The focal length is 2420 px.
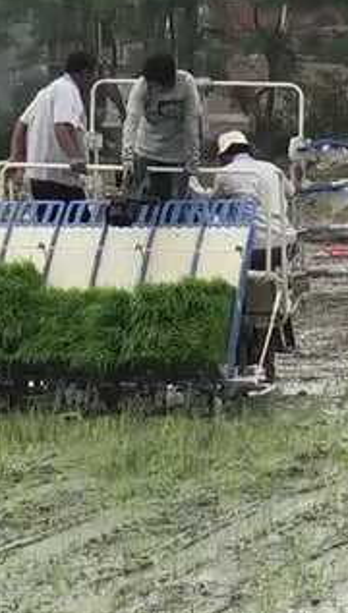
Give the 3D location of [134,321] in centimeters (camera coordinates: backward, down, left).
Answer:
(-1295, 8, 21)

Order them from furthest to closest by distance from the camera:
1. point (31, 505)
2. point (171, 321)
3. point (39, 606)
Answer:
point (171, 321)
point (31, 505)
point (39, 606)

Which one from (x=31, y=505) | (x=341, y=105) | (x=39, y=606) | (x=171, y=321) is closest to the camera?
(x=39, y=606)

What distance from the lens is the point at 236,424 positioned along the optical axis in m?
12.6

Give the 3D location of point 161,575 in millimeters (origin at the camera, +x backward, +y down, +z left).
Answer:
(-8523, 949, 44)

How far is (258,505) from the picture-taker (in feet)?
33.1

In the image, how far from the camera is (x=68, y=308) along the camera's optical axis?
13.1 m

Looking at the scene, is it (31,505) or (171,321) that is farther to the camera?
(171,321)

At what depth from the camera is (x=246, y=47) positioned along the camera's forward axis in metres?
57.3

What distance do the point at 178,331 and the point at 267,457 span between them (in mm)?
1590

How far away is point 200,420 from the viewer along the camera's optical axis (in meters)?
12.7

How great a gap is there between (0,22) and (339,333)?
44662mm

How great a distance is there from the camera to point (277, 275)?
544 inches

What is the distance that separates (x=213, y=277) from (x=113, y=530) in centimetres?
382

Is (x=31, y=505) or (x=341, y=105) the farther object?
(x=341, y=105)

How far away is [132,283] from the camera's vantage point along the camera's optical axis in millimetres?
13289

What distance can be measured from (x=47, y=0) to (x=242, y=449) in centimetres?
5039

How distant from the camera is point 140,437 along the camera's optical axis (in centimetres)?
1198

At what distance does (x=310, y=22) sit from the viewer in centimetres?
5920

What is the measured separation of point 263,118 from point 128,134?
3990cm

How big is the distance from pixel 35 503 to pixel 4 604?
6.96ft

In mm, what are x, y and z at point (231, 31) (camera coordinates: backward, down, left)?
(-58044, -6560, -1362)

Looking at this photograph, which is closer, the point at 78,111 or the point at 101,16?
the point at 78,111
